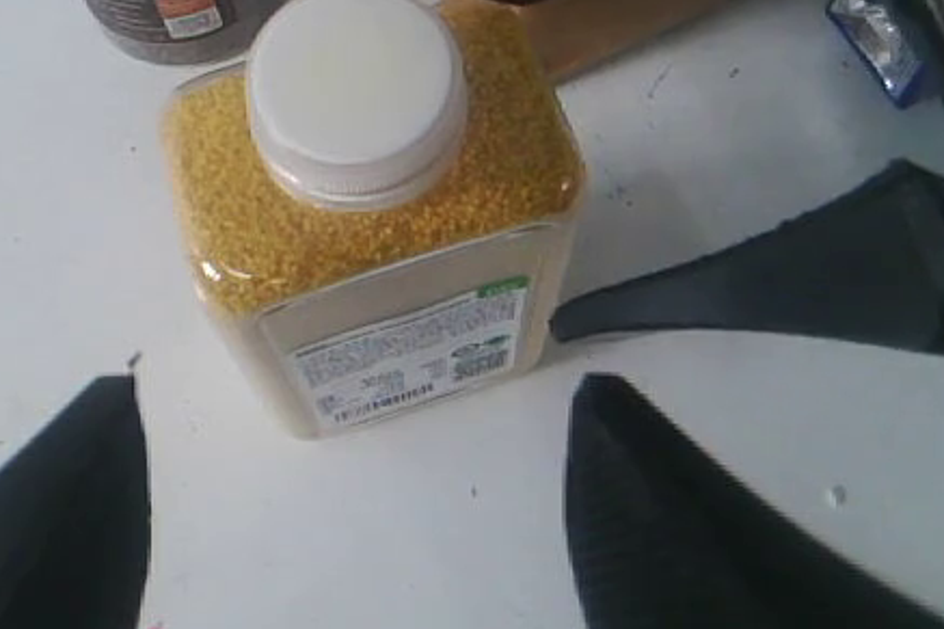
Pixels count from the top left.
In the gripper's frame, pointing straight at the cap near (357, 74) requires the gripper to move up.
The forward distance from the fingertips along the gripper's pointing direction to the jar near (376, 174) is 6.7 cm.
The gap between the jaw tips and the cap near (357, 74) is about 8.2 cm.
